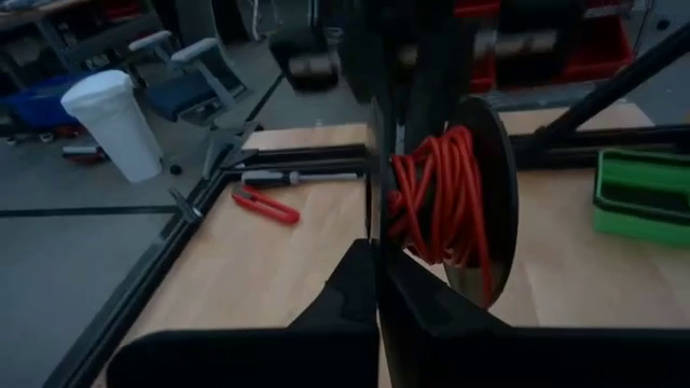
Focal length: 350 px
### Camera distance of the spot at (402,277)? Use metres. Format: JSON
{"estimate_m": 0.078}

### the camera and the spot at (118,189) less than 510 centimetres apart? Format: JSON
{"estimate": true}

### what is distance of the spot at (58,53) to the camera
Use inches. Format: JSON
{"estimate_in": 102.8}

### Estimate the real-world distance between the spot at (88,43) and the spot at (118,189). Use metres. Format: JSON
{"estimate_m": 1.529}

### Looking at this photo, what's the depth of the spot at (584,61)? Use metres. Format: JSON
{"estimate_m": 1.591}

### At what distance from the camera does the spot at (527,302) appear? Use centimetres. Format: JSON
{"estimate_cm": 36.3}

